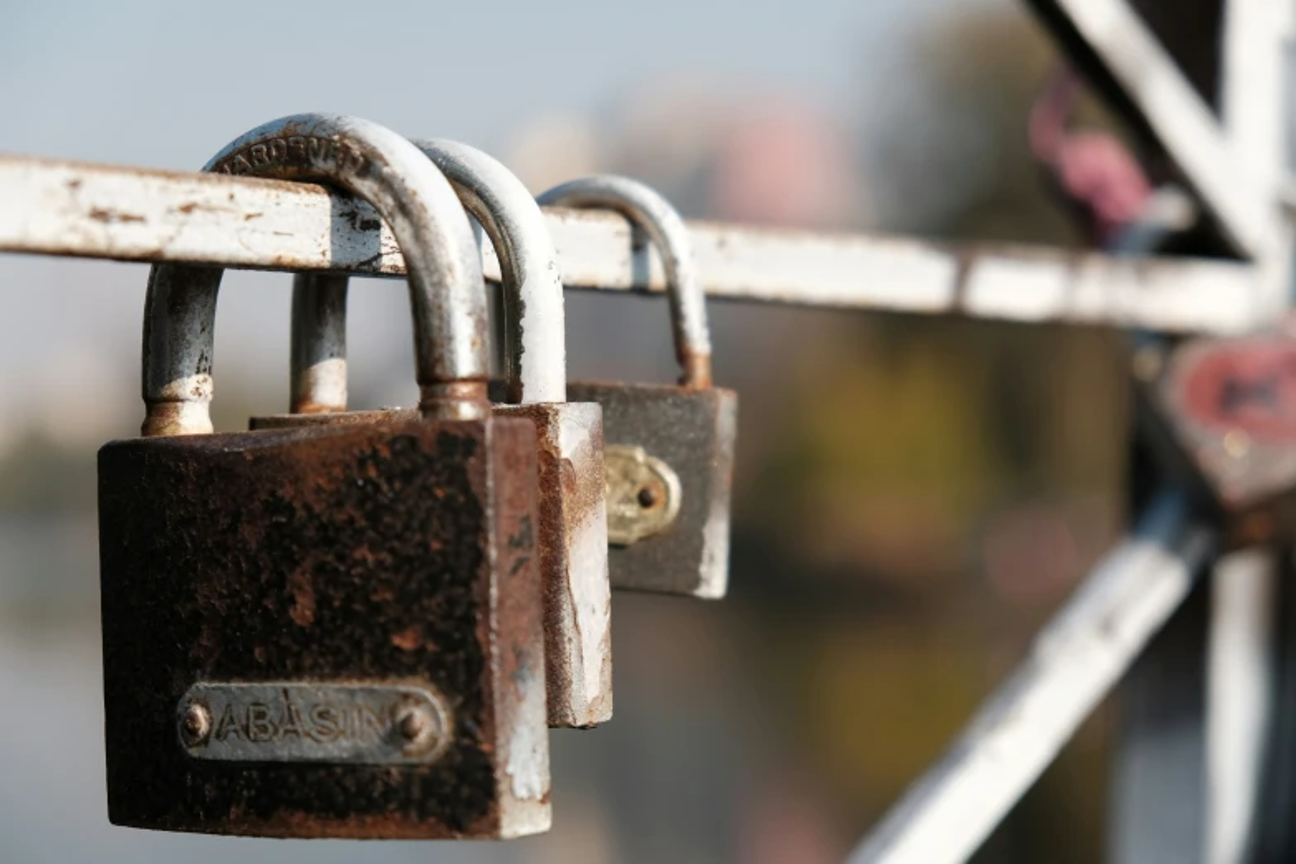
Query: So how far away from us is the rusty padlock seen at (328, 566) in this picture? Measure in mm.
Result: 364
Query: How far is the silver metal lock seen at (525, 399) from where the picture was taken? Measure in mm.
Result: 405
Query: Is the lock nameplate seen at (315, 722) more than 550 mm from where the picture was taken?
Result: No.
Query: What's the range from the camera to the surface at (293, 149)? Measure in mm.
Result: 376
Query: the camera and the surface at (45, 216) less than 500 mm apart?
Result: Yes.
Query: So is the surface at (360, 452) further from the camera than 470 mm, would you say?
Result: No.
